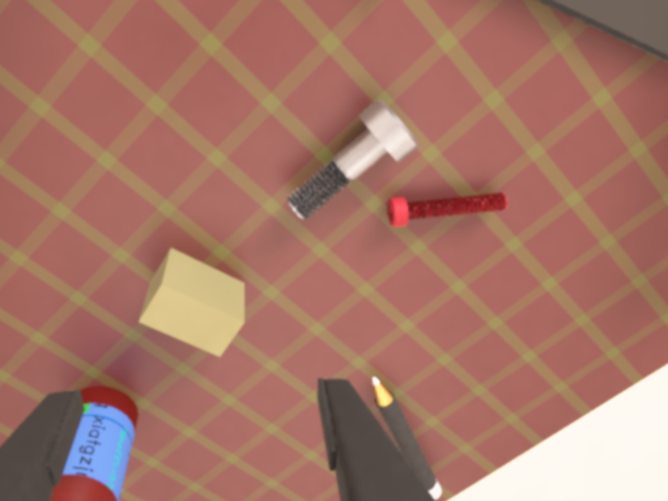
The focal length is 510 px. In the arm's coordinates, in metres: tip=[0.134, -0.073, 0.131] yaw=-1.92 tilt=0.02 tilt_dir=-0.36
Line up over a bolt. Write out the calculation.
Bolt: at (356, 158)
Spot straight below the gripper: (220, 191)
Gap right in the picture ≈ 0.067 m
Gap up in the picture ≈ 0.024 m
Picture right, in the arm's axes = (cos(yaw), sin(yaw)) = (cos(-1.92), sin(-1.92)) = (-0.342, -0.940)
Picture up, in the arm's axes = (-sin(yaw), cos(yaw)) = (0.940, -0.342)
Move = gap right × picture right + gap up × picture up = 0.067 × (-0.342, -0.940) + 0.024 × (0.940, -0.342) = (0.000, -0.071) m
Goal = tip + move = (0.134, -0.073) + (0.000, -0.071) = (0.134, -0.144) m
Distance to move = √(0.000² + (-0.071)²) = 0.071 m
Already lined up (within 0.02 m)? 0.071 ≥ 0.02, so no
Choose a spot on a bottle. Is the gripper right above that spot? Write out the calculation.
Bottle: at (94, 463)
Spot straight below the gripper: (220, 191)
Gap right in the picture ≈ -0.074 m
Gap up in the picture ≈ -0.136 m
Picture right, in the arm's axes = (cos(yaw), sin(yaw)) = (cos(-1.92), sin(-1.92)) = (-0.342, -0.940)
Picture up, in the arm's axes = (-sin(yaw), cos(yaw)) = (0.940, -0.342)
Move = gap right × picture right + gap up × picture up = -0.074 × (-0.342, -0.940) + (-0.136) × (0.940, -0.342) = (-0.103, 0.116) m
Goal = tip + move = (0.134, -0.073) + (-0.103, 0.116) = (0.031, 0.043) m
Distance to move = √((-0.103)² + 0.116²) = 0.155 m
Lined up (within 0.02 m)? 0.155 ≥ 0.02, so no
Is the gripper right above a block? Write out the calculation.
Block: at (194, 302)
Spot straight below the gripper: (220, 191)
Gap right in the picture ≈ -0.014 m
Gap up in the picture ≈ -0.046 m
Picture right, in the arm's axes = (cos(yaw), sin(yaw)) = (cos(-1.92), sin(-1.92)) = (-0.342, -0.940)
Picture up, in the arm's axes = (-sin(yaw), cos(yaw)) = (0.940, -0.342)
Move = gap right × picture right + gap up × picture up = -0.014 × (-0.342, -0.940) + (-0.046) × (0.940, -0.342) = (-0.038, 0.029) m
Goal = tip + move = (0.134, -0.073) + (-0.038, 0.029) = (0.096, -0.044) m
Distance to move = √((-0.038)² + 0.029²) = 0.048 m
Lined up (within 0.02 m)? 0.048 ≥ 0.02, so no
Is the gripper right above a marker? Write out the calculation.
Marker: at (404, 437)
Spot straight below the gripper: (220, 191)
Gap right in the picture ≈ 0.115 m
Gap up in the picture ≈ -0.177 m
Picture right, in the arm's axes = (cos(yaw), sin(yaw)) = (cos(-1.92), sin(-1.92)) = (-0.342, -0.940)
Picture up, in the arm's axes = (-sin(yaw), cos(yaw)) = (0.940, -0.342)
Move = gap right × picture right + gap up × picture up = 0.115 × (-0.342, -0.940) + (-0.177) × (0.940, -0.342) = (-0.206, -0.048) m
Goal = tip + move = (0.134, -0.073) + (-0.206, -0.048) = (-0.072, -0.121) m
Distance to move = √((-0.206)² + (-0.048)²) = 0.212 m
Lined up (within 0.02 m)? 0.212 ≥ 0.02, so no
